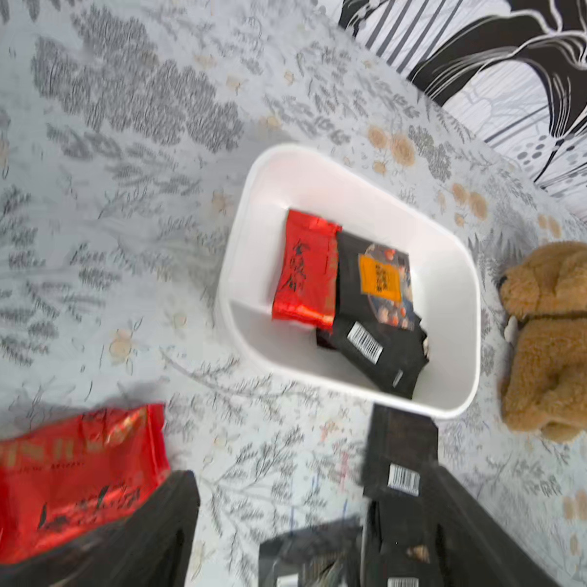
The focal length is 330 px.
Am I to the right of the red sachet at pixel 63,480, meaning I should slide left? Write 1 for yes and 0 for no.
1
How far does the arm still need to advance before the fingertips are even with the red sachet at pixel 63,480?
Roughly 2 inches.
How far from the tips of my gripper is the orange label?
Roughly 9 inches.
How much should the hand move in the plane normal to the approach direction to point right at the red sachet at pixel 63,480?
Left by 5 inches, then down by 3 inches.
